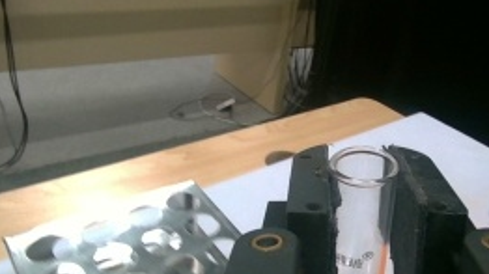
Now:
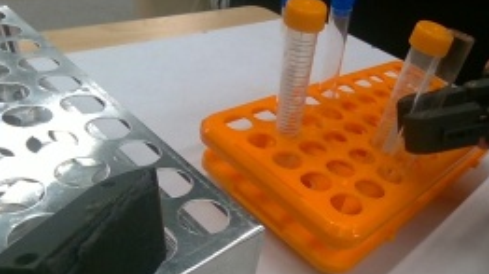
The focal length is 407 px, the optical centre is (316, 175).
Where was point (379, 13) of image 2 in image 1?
[467, 82]
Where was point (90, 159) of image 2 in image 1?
out of view
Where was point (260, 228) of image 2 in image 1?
out of view
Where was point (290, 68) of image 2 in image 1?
out of view
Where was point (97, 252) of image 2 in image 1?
on the gripper
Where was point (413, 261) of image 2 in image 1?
out of view
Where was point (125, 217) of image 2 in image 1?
on the gripper
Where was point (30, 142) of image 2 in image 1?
out of view
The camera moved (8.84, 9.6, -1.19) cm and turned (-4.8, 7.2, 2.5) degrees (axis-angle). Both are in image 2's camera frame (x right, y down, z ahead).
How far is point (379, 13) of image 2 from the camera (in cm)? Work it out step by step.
Match in image 1: (467, 82)
Lens distortion: small
Corrected for the turn = (467, 82) rotated by (4.8, -7.2, -2.5) degrees = (409, 44)
Parallax in y = 44 - 13 = 31 px
Pixels from centre = 44 - 175 = -131 px
Depth = (focal length * move down - pixels from centre * move ahead) / parallax = (407 * 9.6 - (-131) * (-1.19)) / 31 = (3907.2 - 155.89) / 31 = 3751.31 / 31 = 121.0 cm
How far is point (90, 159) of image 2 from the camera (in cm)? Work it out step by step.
Match in image 1: out of view, so can't triangulate
Estimated depth ~ 16.3 cm
